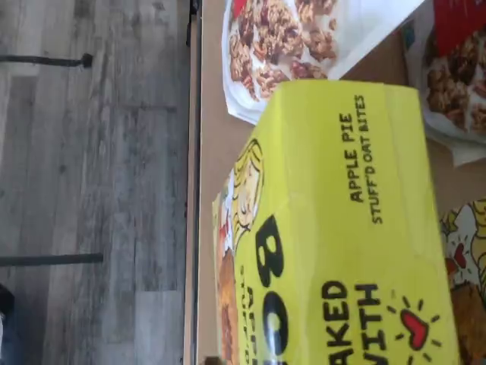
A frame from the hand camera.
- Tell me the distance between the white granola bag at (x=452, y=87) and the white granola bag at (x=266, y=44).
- About 12.6 centimetres
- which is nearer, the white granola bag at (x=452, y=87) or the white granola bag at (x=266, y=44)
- The white granola bag at (x=266, y=44)
